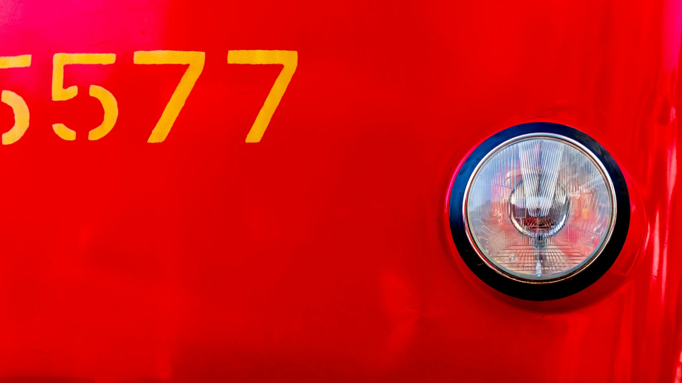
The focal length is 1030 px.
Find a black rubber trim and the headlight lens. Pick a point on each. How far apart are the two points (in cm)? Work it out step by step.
Black rubber trim: at (550, 286), depth ≈ 118.7 cm
Headlight lens: at (539, 208), depth ≈ 118.0 cm
Offset across the image ≈ 9.0 cm
Depth offset = 118.7 - 118.0 = 0.7 cm
Total distance = √(offset across the image² + depth offset²) = √(9.0² + 0.7²) = 9.0 cm
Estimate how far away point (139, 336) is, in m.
1.25
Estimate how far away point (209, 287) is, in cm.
124.4
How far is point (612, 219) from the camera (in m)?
1.18
